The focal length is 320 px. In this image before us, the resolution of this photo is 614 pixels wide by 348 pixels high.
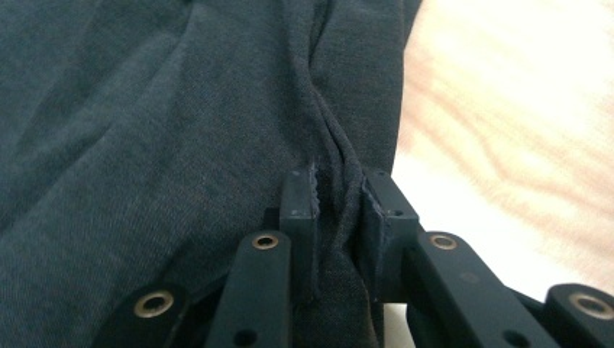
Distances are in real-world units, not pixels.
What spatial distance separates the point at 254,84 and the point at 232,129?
0.02m

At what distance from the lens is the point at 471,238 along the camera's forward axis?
0.11 metres

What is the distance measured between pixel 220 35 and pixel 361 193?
8.6cm

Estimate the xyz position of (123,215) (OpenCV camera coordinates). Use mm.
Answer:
(-53, 12, 90)

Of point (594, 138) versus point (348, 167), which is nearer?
point (348, 167)

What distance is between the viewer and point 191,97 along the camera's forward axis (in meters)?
0.11

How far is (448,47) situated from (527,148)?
54 millimetres

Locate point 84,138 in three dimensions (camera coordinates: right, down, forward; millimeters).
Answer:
(-72, -11, 102)

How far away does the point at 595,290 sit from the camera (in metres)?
0.06

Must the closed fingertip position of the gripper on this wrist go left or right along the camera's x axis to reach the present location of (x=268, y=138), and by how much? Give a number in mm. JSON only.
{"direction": "left", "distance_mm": 21}

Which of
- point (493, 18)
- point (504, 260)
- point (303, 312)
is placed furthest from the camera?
point (493, 18)

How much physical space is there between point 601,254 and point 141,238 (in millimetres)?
143

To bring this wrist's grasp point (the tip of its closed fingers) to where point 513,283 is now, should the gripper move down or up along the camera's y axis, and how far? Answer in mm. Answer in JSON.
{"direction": "down", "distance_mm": 29}

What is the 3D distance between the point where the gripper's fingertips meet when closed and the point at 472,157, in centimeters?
5.5

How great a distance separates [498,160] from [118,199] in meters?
0.13

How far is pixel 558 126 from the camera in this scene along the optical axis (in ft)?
0.39

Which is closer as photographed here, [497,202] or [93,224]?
[93,224]

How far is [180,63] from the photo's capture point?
114 mm

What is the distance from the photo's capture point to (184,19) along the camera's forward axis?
13.4 cm

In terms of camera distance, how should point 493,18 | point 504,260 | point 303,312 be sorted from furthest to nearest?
1. point 493,18
2. point 504,260
3. point 303,312

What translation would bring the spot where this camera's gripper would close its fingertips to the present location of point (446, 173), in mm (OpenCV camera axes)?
(43, -7, 3)

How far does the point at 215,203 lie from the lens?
0.09 meters

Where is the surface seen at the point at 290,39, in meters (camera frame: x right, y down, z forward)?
(-0.006, -0.050, 0.117)

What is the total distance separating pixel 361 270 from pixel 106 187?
0.08 m

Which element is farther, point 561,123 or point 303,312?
point 561,123

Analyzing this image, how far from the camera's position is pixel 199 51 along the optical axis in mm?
118

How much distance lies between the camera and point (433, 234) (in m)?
0.07
